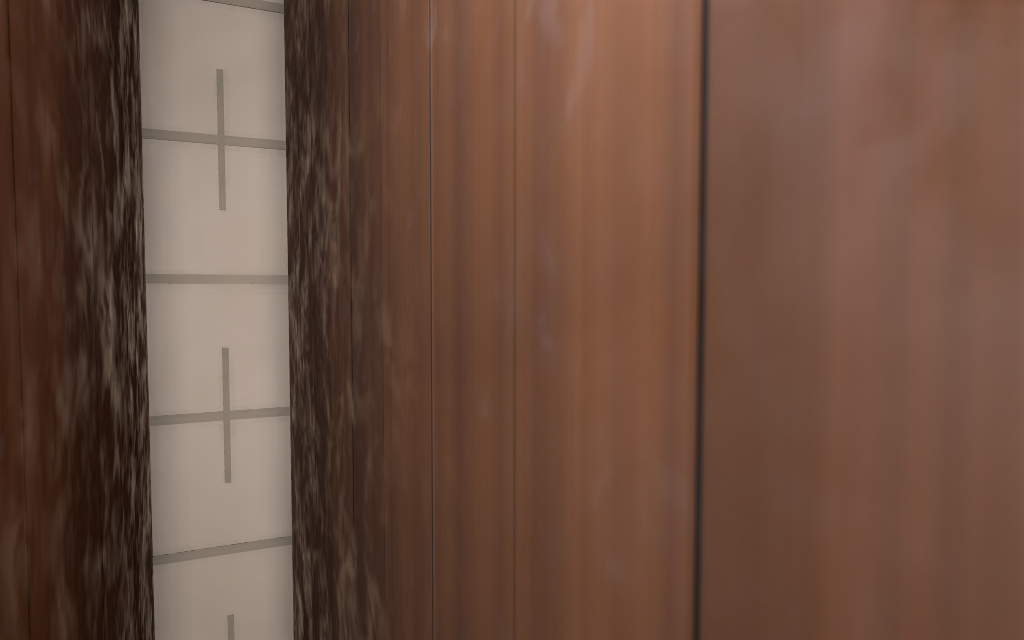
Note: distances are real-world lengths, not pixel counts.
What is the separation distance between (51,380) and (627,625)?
28.9 centimetres

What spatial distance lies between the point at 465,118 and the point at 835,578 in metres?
0.226

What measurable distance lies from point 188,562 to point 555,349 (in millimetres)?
842

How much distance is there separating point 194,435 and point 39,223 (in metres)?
0.630

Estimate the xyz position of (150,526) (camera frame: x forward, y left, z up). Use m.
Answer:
(0.826, 0.449, -0.256)

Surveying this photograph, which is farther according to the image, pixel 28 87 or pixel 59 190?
pixel 59 190

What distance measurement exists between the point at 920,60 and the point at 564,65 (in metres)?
0.119

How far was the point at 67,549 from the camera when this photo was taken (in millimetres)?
343

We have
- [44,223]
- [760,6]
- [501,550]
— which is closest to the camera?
[760,6]

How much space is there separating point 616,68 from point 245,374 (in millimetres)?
816

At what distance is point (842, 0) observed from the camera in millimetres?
117

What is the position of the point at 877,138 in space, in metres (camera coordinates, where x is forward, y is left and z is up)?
(0.112, -0.061, 0.030)

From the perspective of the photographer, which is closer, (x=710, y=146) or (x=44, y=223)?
(x=710, y=146)

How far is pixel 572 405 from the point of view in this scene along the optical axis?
0.207 meters

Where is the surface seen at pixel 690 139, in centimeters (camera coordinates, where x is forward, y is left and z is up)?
(15.4, -4.1, 4.2)

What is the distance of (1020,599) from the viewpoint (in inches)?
3.67

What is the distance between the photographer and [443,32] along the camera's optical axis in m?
0.309

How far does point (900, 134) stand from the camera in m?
0.108

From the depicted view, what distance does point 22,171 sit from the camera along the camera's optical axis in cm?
27.3

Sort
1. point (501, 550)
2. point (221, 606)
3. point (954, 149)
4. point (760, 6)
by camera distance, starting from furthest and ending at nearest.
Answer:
point (221, 606) > point (501, 550) > point (760, 6) > point (954, 149)

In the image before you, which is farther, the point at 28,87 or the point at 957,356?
the point at 28,87

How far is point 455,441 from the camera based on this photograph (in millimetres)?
305

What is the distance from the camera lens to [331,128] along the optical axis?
0.580m
